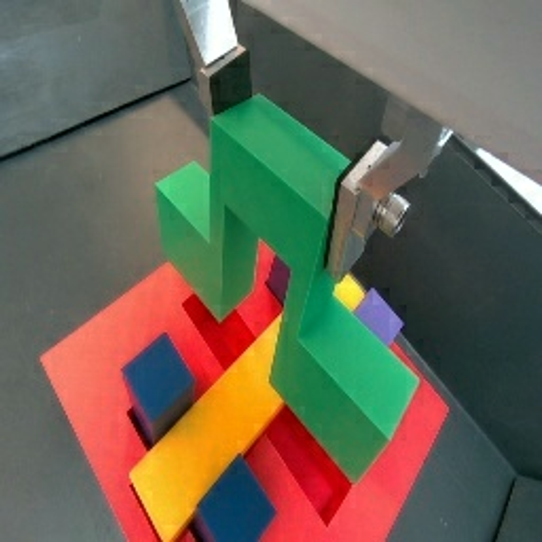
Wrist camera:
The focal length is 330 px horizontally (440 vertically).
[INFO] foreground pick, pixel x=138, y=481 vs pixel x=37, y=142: Pixel x=138, y=481.
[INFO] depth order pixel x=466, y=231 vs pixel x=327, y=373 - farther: Pixel x=466, y=231.
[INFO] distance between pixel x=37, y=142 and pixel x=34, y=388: 22.3 centimetres.
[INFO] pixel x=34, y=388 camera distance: 27.2 centimetres.
